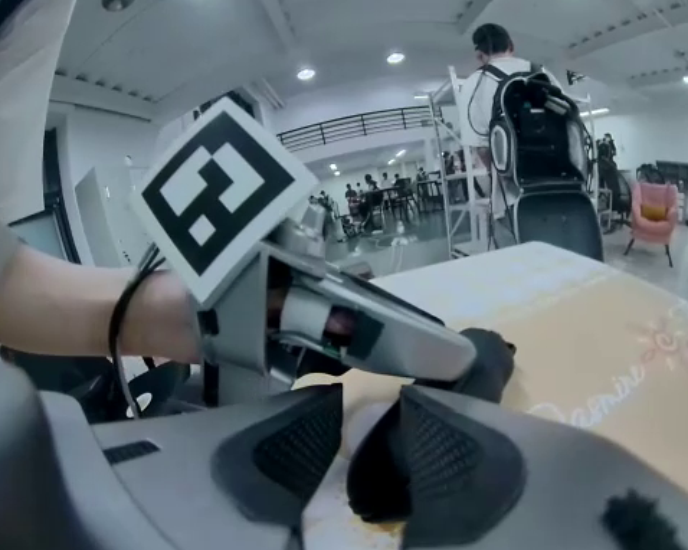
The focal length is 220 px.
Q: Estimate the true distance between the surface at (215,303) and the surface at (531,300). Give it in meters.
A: approximately 0.370 m
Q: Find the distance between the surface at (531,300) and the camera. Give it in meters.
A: approximately 0.247 m
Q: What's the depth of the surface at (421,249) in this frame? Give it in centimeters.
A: approximately 252.5 cm
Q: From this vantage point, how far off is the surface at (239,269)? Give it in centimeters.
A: approximately 9.8 cm
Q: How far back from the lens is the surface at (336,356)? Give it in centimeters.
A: approximately 11.4 cm
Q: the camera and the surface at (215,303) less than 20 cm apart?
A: yes
